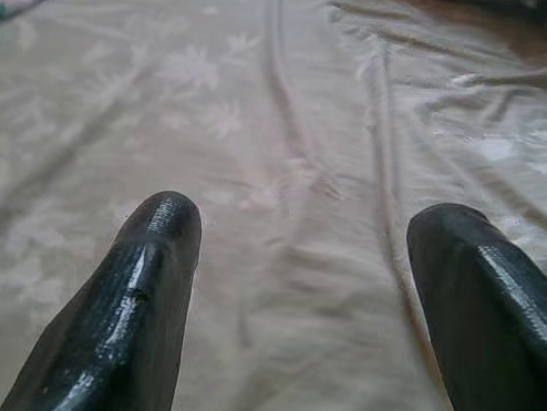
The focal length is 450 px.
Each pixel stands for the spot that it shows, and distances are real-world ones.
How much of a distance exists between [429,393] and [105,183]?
31.4 centimetres

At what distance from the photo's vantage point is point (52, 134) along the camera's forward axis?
1.423ft

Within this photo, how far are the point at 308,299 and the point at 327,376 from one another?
0.195 feet

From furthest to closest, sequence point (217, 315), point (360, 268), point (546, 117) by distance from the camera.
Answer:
point (546, 117)
point (360, 268)
point (217, 315)

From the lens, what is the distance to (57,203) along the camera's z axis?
14.89 inches

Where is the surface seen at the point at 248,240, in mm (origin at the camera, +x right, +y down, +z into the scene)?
(-21, 30, 379)

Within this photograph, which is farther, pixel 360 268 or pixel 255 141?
pixel 255 141

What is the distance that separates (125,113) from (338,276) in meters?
0.284

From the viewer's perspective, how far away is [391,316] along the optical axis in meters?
0.345

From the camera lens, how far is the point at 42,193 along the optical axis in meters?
0.383

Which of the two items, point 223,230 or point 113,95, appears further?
point 113,95

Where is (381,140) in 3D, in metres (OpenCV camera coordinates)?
(0.123, -0.075, 0.510)

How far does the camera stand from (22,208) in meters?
0.367

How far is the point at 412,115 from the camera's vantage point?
0.558 meters

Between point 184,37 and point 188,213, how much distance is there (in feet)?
1.859

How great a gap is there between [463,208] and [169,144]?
1.287 ft

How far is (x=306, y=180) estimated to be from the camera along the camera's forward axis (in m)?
0.442

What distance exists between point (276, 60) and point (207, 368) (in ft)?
1.400

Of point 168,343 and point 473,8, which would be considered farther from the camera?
point 473,8

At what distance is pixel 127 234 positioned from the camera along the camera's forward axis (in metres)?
0.083

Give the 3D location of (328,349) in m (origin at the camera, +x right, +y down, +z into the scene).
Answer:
(0.039, 0.103, 0.321)

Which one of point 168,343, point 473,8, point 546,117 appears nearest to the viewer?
point 168,343

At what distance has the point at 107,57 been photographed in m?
0.543
